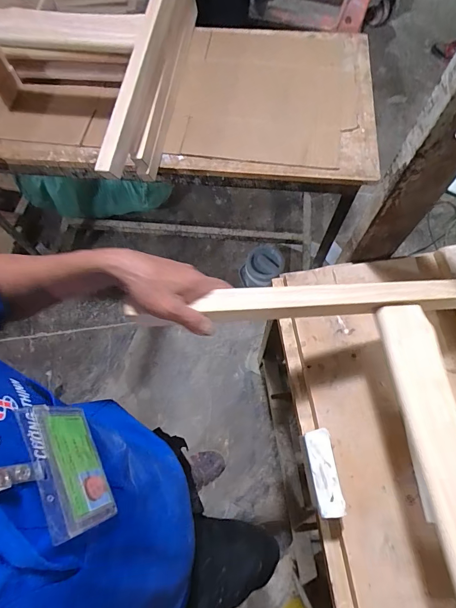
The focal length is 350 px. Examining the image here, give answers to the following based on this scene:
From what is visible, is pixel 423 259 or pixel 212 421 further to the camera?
pixel 212 421

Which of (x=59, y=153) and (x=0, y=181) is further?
(x=0, y=181)

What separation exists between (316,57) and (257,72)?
0.176 metres

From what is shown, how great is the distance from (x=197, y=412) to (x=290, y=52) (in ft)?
4.198

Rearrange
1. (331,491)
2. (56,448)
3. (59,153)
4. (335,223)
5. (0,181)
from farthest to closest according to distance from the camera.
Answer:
(0,181) → (335,223) → (59,153) → (331,491) → (56,448)

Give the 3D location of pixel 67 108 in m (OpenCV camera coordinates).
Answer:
(-0.493, -0.600, 1.074)

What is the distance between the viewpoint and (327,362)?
2.108ft

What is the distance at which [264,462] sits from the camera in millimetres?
1388

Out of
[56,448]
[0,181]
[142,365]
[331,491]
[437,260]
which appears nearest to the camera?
[56,448]

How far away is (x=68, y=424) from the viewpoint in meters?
0.308

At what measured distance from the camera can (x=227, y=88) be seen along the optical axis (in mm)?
1055

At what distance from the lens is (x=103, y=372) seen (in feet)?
4.929

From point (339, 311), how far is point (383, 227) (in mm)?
249

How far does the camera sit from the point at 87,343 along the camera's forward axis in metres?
1.573

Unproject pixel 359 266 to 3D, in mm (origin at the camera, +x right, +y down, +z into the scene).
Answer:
(271, -78, 722)

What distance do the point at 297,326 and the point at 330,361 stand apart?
86 mm

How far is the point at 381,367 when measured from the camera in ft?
2.054

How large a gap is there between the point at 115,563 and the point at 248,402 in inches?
45.81

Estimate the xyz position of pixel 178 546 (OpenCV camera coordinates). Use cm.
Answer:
(-6.1, 29.9, 43.1)

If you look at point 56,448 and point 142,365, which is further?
point 142,365

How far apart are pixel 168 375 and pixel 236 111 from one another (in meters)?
1.036

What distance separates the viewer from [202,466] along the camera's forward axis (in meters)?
1.331

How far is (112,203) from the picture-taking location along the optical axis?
5.584 ft
